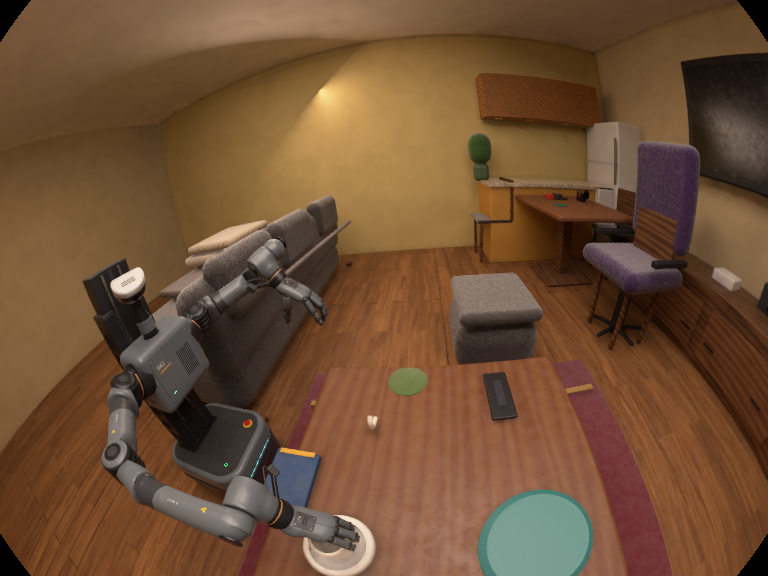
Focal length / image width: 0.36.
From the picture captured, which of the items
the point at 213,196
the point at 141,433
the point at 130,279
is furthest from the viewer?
the point at 213,196

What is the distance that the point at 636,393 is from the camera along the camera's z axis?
1.037m

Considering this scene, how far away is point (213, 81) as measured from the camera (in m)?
2.440

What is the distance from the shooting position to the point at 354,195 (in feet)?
11.147

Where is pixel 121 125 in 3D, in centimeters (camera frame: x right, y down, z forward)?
(-394.9, -244.5, 222.5)

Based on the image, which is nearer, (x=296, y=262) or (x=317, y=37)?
(x=296, y=262)

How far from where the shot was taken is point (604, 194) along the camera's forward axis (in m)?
2.281

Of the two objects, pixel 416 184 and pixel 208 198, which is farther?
pixel 208 198

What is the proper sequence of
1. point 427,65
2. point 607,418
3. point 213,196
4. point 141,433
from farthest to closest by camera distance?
point 213,196 → point 427,65 → point 141,433 → point 607,418

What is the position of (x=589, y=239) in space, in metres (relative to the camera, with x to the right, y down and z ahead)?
(2.462, -0.581, 2.615)

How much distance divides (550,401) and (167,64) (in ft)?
13.107

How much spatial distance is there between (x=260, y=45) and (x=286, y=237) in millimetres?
2418

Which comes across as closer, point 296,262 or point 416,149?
point 296,262

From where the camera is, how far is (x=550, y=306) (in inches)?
78.79

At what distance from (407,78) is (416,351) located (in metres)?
3.068

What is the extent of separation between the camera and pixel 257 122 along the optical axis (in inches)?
118.87

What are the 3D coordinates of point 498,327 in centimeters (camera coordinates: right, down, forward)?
(61.1, 21.1, 137.0)

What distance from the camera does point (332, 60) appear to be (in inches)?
101.61

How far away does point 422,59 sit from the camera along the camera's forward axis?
8.172 feet

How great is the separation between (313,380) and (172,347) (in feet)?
3.369

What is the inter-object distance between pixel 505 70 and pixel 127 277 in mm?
3942

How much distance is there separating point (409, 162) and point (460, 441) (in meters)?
3.137

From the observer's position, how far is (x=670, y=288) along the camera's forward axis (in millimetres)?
1023
